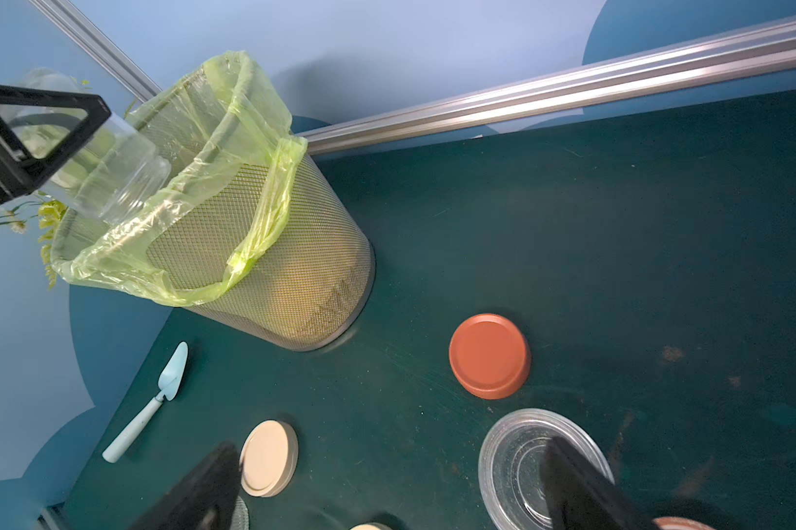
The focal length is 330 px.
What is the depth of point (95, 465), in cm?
59.4
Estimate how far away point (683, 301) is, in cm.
30.7
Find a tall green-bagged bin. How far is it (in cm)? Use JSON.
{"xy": [243, 245], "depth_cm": 30.3}
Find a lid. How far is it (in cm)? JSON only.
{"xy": [490, 358], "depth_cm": 34.8}
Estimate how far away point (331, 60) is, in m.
0.505
